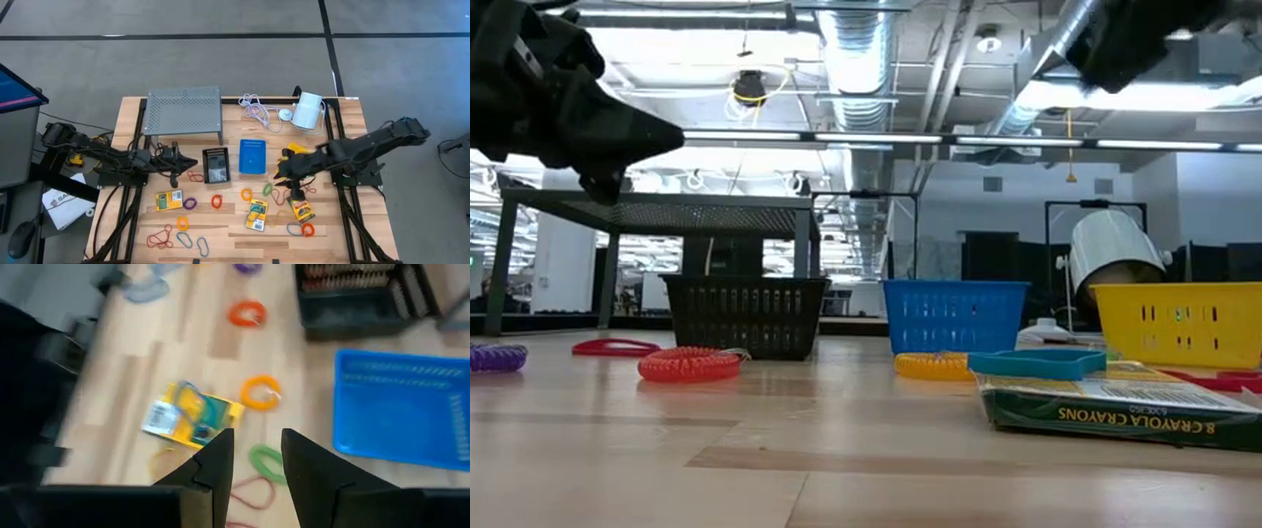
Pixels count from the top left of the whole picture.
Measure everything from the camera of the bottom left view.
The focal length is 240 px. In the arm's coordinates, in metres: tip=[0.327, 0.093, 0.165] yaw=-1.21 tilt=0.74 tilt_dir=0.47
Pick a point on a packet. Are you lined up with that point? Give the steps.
Packet: pixel (189, 417)
Where the gripper would land if lowered vertically: (259, 469)
Error right in the image: about -0.085 m
Error up in the image: about 0.062 m
Image right, in the arm's axes = (cos(yaw), sin(yaw)) = (cos(-1.21), sin(-1.21)) = (0.353, -0.936)
Image up, in the arm's axes = (-sin(yaw), cos(yaw)) = (0.936, 0.353)
Move = error right * image right + error up * image up = -0.085 * (0.353, -0.936) + 0.062 * (0.936, 0.353) = (0.028, 0.101) m
Target = tip + move = (0.327, 0.093) + (0.028, 0.101) = (0.355, 0.194) m
Distance to move = sqrt(0.028^2 + 0.101^2) = 0.105 m
Lined up (within 0.02 m)? 0.105 >= 0.02, so no
